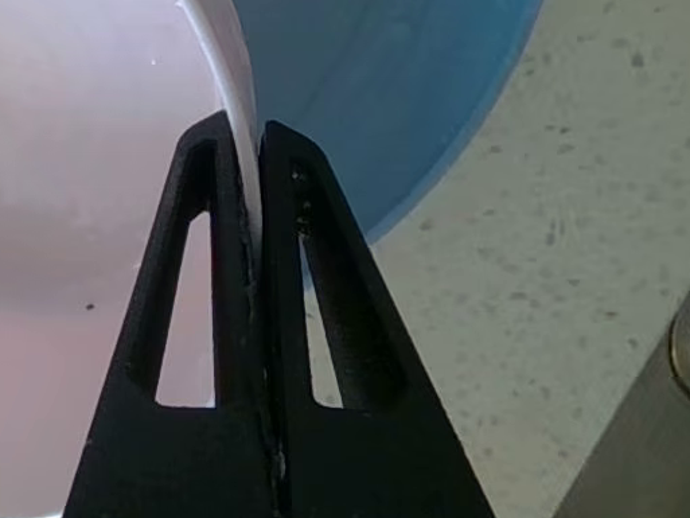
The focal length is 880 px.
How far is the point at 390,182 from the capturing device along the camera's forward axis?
0.204m

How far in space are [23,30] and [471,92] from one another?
99mm

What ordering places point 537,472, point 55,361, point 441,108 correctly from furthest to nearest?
point 537,472 > point 441,108 > point 55,361

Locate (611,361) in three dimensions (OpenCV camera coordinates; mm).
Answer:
(72, 28, 266)

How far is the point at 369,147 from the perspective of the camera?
206 millimetres

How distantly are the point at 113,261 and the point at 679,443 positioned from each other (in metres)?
0.489

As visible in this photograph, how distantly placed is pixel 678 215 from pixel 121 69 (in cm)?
16.3

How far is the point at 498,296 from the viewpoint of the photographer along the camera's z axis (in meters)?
0.247

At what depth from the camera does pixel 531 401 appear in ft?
0.862

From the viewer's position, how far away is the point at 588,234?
248 millimetres

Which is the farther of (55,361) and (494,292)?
(494,292)

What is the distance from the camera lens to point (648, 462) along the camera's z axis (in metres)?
0.577

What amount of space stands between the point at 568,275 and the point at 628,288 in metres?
0.019

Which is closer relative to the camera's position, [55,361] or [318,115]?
[55,361]

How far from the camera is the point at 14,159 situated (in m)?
0.161

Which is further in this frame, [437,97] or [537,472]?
[537,472]

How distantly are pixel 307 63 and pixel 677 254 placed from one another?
11.8cm

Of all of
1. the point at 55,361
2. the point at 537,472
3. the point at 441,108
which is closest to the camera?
the point at 55,361

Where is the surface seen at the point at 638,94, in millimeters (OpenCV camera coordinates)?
(73, -42, 237)

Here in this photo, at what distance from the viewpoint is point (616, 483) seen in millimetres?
575

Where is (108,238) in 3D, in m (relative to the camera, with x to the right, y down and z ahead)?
(-0.046, -0.004, 0.165)

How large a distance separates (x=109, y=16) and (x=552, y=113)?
0.124m

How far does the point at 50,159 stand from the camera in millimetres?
162
